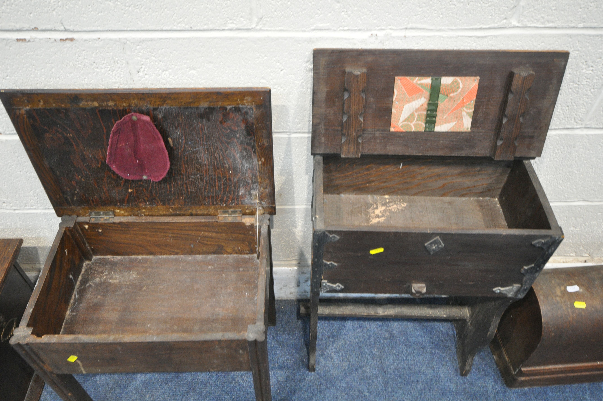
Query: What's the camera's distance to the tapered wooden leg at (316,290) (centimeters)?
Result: 104.6 cm
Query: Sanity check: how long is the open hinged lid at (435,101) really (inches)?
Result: 17.9 in
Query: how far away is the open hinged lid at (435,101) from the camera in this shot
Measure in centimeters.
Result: 101.9 cm
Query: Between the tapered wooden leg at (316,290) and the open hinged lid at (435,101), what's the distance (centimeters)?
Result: 42.3 cm
